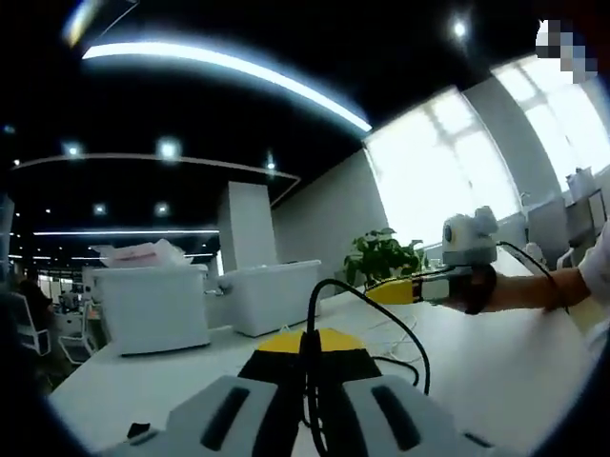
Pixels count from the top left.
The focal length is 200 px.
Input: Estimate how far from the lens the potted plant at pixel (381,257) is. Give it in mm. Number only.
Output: 889
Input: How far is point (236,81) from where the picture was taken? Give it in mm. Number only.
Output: 1679
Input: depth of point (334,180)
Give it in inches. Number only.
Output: 133.7
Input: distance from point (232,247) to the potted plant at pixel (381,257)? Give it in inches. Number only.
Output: 99.7
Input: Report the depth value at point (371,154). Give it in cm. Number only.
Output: 287.8
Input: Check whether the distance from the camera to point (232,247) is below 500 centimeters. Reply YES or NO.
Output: YES
